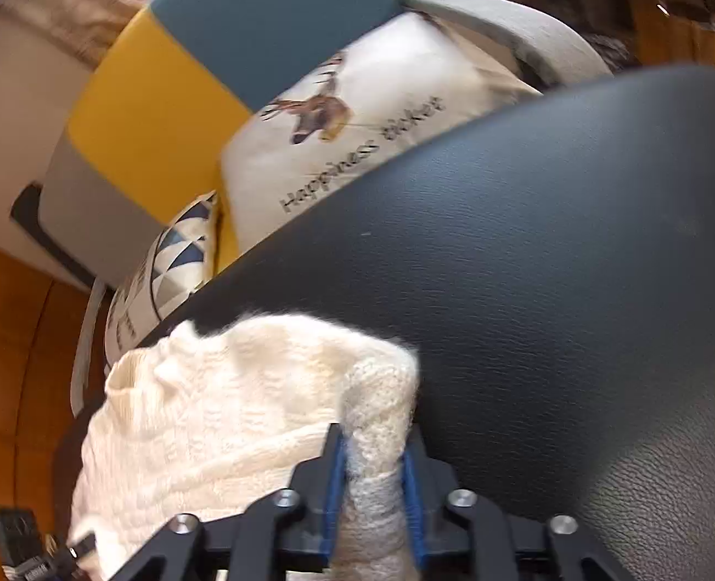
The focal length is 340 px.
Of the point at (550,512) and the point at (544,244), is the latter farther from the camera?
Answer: Yes
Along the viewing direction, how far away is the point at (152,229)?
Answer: 0.791 m
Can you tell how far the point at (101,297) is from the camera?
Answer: 0.889 m
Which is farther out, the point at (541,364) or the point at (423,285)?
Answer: The point at (423,285)
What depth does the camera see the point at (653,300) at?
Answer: 0.069 m
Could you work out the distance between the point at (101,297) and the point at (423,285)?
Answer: 1.164 m
